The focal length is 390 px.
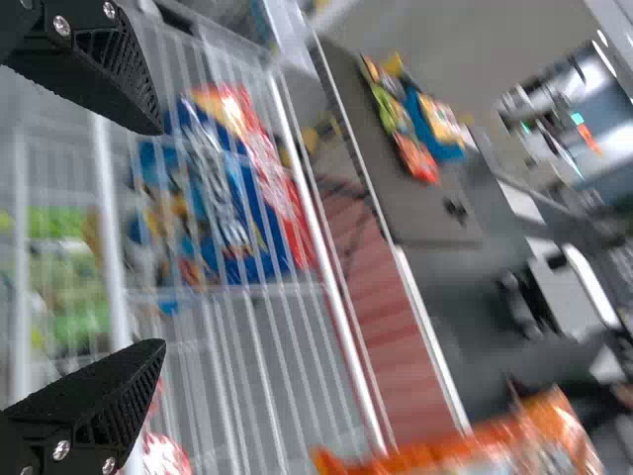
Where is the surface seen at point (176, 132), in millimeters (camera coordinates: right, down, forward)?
(-183, -131, 492)

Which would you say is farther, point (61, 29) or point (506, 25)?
point (506, 25)

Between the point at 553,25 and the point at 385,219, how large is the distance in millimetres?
1226

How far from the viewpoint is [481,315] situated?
3.13m

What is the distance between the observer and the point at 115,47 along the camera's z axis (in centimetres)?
11.9

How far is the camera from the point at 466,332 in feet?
9.33

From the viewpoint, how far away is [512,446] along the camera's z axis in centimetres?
30.1

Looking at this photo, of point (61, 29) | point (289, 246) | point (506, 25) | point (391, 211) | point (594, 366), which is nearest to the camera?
point (61, 29)

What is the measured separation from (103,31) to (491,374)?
3199 mm

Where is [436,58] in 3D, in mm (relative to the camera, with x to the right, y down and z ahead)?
(501, -765, 1677)

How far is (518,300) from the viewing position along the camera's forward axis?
3674 mm

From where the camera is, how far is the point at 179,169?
48.6cm

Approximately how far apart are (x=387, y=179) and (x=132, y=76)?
3.472ft

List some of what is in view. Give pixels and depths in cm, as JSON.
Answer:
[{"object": "orange bag", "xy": [484, 444], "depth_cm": 30.6}]

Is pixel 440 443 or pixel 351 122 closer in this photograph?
pixel 440 443

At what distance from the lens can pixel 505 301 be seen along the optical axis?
360.0 centimetres

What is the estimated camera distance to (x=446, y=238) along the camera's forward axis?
1.27 m

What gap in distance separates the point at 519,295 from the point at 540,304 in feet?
0.64
